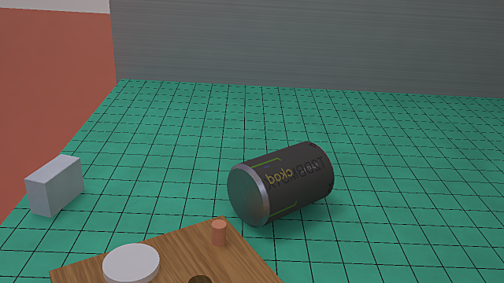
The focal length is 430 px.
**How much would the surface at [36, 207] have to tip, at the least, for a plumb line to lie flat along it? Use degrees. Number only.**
0

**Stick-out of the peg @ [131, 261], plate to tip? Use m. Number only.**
0.008

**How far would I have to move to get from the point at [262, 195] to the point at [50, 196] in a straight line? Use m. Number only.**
0.233

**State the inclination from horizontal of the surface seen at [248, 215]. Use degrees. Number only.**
90

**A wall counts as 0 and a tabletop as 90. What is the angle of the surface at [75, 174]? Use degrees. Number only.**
0

